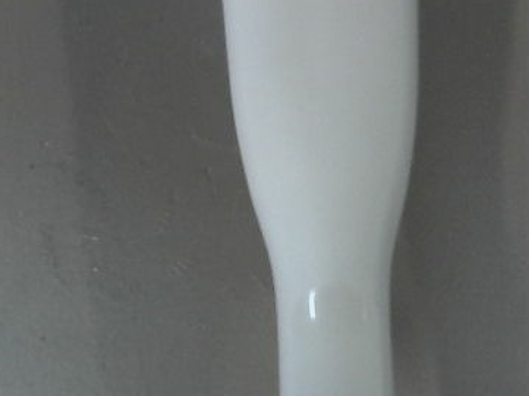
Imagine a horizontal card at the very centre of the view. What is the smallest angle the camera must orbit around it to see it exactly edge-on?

Roughly 87°.

